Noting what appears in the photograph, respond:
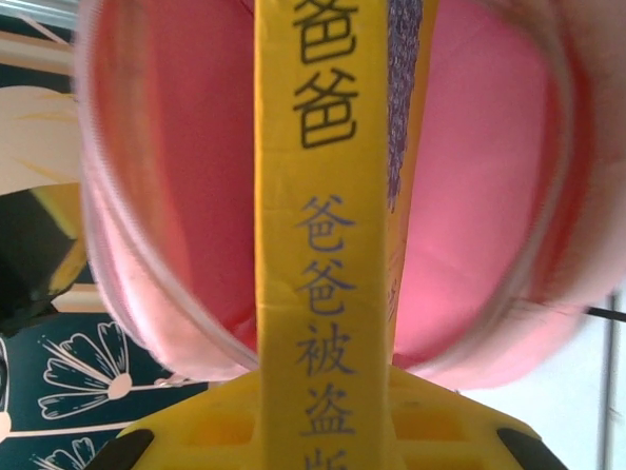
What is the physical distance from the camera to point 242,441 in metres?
0.070

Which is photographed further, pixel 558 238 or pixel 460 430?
pixel 558 238

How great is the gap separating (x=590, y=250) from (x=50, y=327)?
67.6 centimetres

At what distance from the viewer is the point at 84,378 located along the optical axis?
622 mm

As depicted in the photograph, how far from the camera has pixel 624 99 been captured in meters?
0.166

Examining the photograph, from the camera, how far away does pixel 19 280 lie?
0.700ft

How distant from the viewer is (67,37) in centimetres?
60.2

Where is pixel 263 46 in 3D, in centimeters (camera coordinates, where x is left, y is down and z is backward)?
(0.6, -2.4, -5.2)

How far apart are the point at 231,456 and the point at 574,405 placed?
0.205 meters

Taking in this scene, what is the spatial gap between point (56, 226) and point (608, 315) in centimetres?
27.6

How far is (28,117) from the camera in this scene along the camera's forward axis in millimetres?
595

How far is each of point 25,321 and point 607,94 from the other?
30.2 centimetres

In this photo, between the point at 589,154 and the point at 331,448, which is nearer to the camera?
the point at 331,448

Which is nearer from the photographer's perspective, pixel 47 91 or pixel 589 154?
pixel 589 154

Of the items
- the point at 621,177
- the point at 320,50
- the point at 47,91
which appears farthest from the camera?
the point at 47,91

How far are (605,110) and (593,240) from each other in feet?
0.178

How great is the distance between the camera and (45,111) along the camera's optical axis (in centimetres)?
60.0

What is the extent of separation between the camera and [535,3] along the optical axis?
0.190 meters

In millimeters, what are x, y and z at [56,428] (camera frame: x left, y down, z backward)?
(375, 283, -605)

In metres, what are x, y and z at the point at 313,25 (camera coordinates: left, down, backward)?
(0.000, -0.026, -0.051)

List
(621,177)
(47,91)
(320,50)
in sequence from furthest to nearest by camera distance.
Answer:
(47,91), (621,177), (320,50)

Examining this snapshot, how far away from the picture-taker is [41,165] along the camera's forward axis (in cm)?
60.3

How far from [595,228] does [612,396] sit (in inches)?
3.14
